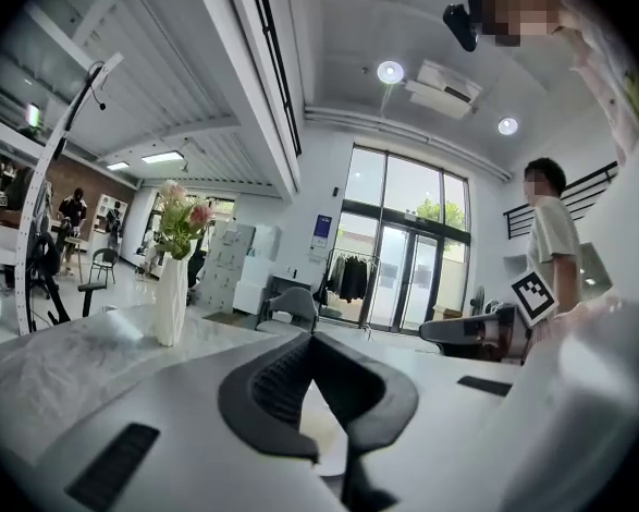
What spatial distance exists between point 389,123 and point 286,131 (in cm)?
288.1

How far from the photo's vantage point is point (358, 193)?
12.119 ft

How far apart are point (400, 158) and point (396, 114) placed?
1.16 meters

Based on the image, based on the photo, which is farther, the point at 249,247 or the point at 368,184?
the point at 368,184

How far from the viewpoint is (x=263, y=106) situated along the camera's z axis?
135.2 centimetres

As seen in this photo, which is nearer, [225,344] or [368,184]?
[225,344]

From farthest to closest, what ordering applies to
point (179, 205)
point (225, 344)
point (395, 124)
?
point (395, 124)
point (225, 344)
point (179, 205)

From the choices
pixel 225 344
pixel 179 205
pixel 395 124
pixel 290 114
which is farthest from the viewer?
pixel 395 124

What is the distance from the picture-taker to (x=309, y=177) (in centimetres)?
351.8

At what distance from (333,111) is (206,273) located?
4652 millimetres

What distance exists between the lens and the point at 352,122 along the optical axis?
3375 millimetres

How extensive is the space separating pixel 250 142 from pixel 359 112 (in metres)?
3.12

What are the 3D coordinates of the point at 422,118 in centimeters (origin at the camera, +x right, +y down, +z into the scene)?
(280.6, -363.7, 323.3)

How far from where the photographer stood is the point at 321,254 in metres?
3.31

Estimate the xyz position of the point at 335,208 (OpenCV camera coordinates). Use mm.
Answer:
(353, -1011, 3439)

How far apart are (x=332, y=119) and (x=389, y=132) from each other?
1467mm

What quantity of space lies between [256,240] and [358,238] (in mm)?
2157

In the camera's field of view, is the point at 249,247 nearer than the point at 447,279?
Yes

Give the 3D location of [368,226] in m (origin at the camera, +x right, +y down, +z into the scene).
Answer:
(1.107, -0.673, 3.625)

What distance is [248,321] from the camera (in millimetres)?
2493

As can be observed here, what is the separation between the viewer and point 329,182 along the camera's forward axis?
3.51 m

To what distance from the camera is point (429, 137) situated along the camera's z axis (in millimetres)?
3240

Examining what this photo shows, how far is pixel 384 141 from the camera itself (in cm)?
355.2
